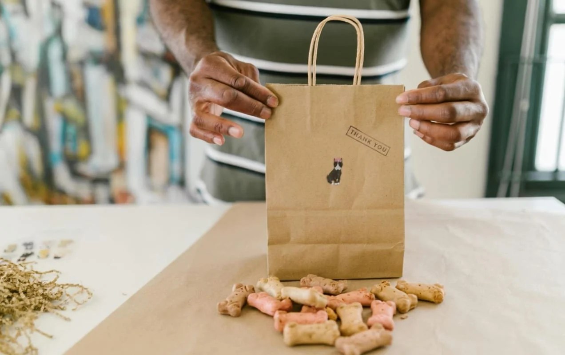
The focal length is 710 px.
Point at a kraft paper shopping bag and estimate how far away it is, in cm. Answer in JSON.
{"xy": [335, 176], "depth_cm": 74.5}
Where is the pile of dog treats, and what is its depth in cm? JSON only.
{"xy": [331, 309], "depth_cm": 69.0}
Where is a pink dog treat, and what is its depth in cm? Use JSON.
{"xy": [298, 318], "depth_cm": 66.5}
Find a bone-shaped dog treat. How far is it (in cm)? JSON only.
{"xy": [364, 341], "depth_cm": 62.8}
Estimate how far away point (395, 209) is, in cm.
75.6
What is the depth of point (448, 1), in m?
1.02
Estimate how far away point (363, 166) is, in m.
0.74
